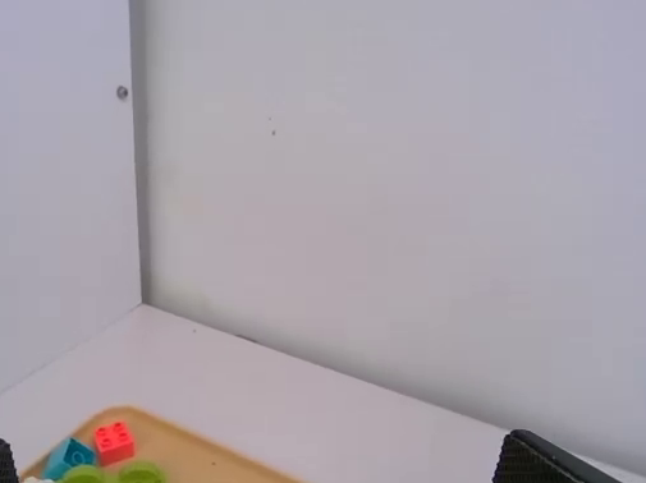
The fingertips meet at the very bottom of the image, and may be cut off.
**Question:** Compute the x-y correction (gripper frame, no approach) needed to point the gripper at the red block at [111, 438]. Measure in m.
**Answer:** left: 0.139 m; down: 0.275 m

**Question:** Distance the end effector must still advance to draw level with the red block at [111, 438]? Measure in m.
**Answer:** 0.294 m

